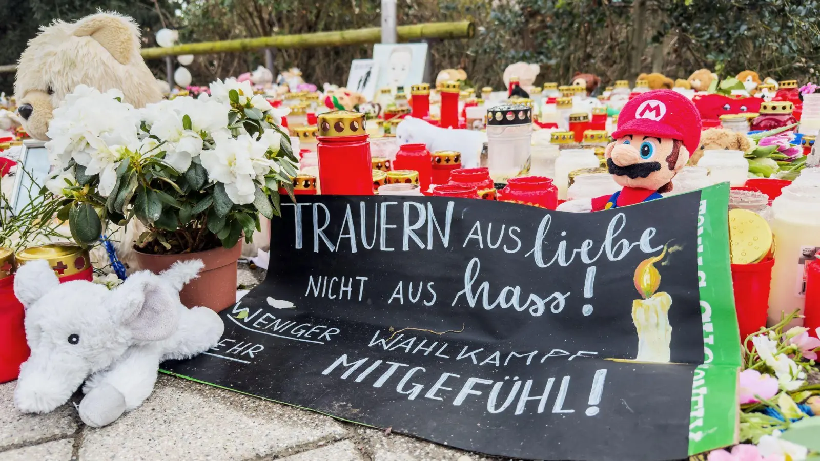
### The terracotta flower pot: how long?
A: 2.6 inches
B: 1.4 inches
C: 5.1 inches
C

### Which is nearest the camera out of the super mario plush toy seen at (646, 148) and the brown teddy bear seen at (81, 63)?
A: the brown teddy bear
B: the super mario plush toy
B

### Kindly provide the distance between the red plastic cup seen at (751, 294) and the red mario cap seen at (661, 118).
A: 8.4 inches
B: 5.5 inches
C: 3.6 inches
A

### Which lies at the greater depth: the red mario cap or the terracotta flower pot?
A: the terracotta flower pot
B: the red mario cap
A

